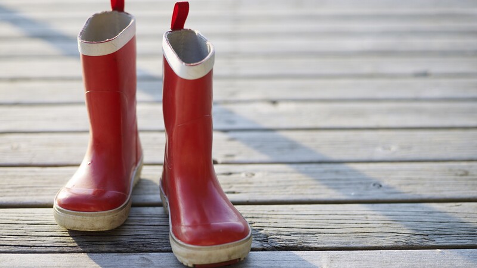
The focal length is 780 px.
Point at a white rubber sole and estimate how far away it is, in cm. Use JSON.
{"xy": [97, 217], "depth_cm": 87.4}
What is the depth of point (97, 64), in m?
0.887
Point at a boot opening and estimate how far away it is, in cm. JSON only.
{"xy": [105, 26], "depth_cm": 94.4}
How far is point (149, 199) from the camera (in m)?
0.965
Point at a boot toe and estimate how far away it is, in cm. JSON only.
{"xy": [212, 233], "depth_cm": 83.0}
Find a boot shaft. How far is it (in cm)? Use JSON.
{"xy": [110, 82], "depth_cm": 90.2}
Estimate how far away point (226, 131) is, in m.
1.165
